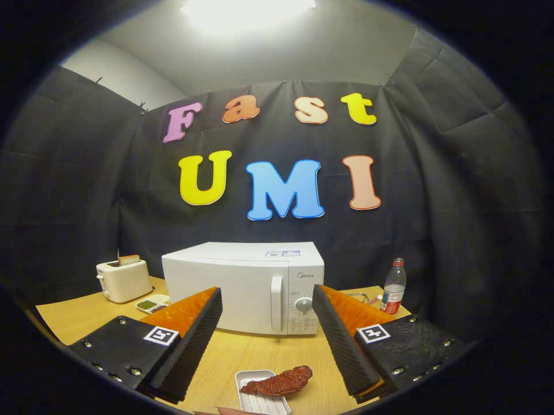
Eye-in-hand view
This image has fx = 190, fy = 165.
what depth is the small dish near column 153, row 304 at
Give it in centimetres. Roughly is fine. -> 45 cm
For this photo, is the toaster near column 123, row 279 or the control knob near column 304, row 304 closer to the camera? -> the control knob
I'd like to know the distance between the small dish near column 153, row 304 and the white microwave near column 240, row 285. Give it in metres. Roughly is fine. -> 0.39 m
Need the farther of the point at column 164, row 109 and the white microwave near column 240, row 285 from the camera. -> the point at column 164, row 109
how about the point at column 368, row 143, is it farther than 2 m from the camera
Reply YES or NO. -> NO
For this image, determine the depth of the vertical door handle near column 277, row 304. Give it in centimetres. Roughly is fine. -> 33 cm
